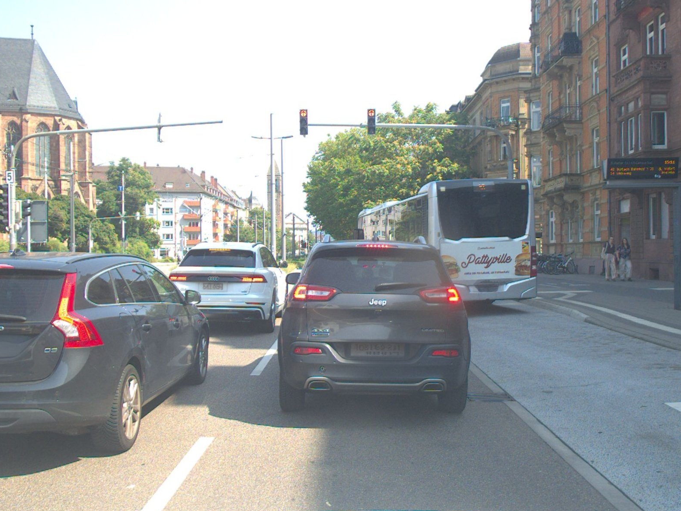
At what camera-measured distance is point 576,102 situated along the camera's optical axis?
40300 millimetres

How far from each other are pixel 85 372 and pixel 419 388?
2.77 metres

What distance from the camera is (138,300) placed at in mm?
6044

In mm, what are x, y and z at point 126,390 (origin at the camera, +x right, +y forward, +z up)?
(-1550, 5090, -929)

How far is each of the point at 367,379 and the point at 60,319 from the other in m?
2.56

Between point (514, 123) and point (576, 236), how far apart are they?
74.0ft

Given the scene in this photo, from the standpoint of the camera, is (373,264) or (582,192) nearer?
(373,264)

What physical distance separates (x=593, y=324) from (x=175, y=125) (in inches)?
601

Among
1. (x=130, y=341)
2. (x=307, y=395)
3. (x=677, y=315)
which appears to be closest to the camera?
(x=130, y=341)

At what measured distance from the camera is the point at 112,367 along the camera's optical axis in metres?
4.84

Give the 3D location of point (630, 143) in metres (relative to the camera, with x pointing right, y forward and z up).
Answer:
(12.51, 29.82, 4.60)

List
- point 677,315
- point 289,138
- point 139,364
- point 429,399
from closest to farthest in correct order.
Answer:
point 139,364 < point 429,399 < point 677,315 < point 289,138

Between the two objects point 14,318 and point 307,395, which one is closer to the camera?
point 14,318

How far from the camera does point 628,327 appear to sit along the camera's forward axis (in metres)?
12.3

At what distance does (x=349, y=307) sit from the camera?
610cm

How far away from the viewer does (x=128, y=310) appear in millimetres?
5661

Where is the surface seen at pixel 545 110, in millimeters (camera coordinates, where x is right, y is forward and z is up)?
(13484, 45519, 9023)

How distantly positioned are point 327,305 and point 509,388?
2.97 m

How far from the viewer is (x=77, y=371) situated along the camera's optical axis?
4.74 meters

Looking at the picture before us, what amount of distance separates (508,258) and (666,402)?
8925mm

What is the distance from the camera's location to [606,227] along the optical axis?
35.1 meters

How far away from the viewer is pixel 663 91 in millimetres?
27918

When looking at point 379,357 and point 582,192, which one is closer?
point 379,357
